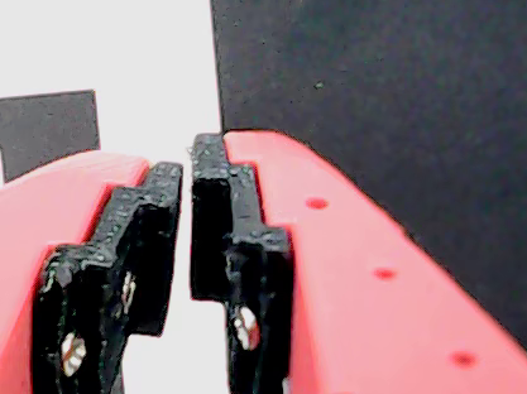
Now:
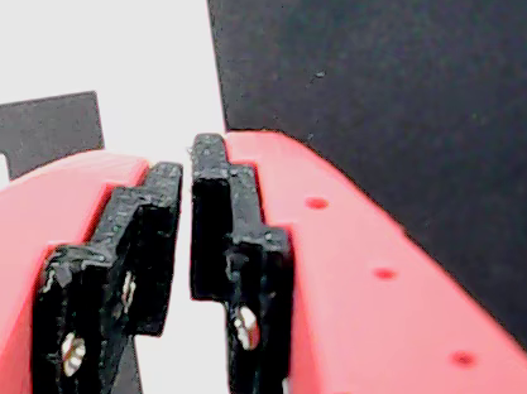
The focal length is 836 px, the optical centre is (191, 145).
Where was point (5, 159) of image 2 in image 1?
[0, 153]
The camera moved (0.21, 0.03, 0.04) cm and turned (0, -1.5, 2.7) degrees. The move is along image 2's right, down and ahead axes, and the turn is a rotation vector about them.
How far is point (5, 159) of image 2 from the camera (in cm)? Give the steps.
In image 1: (0, 153)
Lens distortion: small
With the camera's turn undone = (0, 153) rotated by (0, 1.5, -2.7) degrees = (23, 161)
Shift in x = 23 - 5 = 18 px
Pixels from centre = 23 - 191 = -168 px
Depth = (focal length * move right - pixels from centre * move ahead) / shift = (836 * 0.21 - (-168) * 0.04) / 18 = (175.56 - (-6.72)) / 18 = 182.28 / 18 = 10.1 cm
